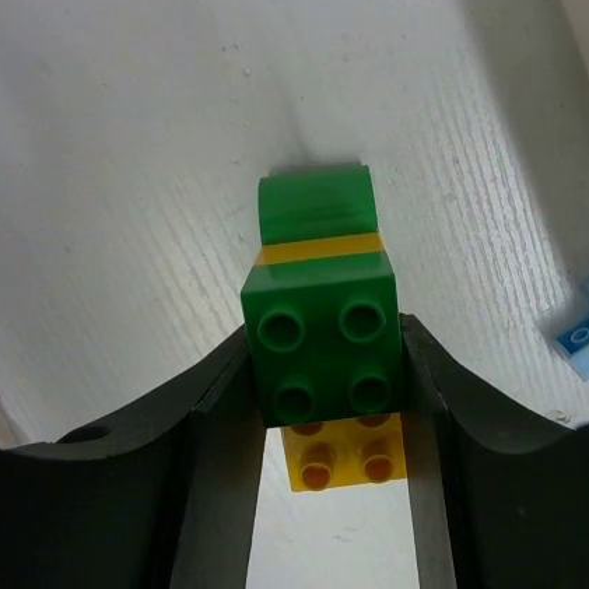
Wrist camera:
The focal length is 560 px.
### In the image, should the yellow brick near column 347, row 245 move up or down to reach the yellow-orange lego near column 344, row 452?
Down

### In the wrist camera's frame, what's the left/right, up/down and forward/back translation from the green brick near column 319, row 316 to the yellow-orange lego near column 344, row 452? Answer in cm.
0.5cm right, 3.6cm down, 2.1cm forward

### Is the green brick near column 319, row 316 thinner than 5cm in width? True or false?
True

